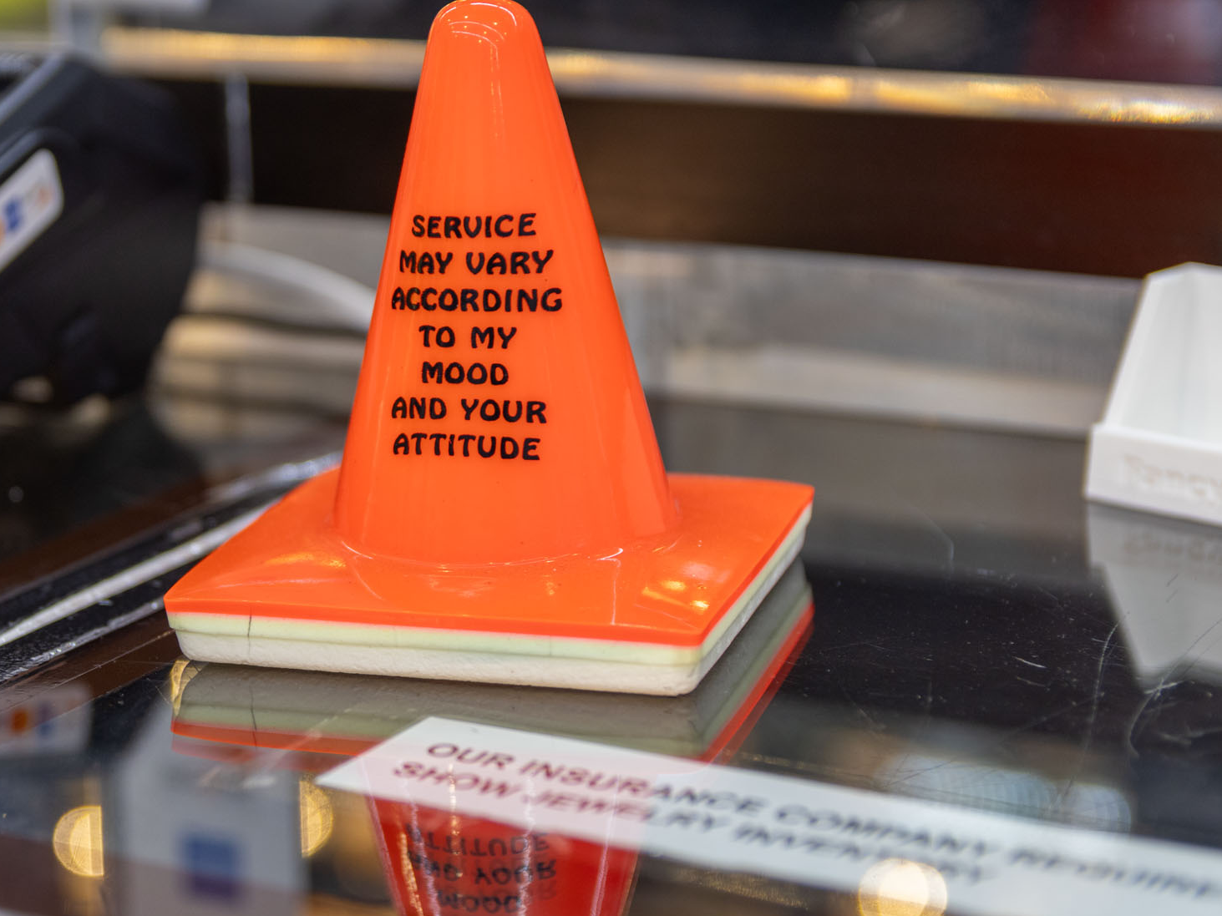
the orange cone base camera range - 419 millimeters
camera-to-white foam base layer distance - 415 millimeters
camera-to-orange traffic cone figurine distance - 436 millimeters
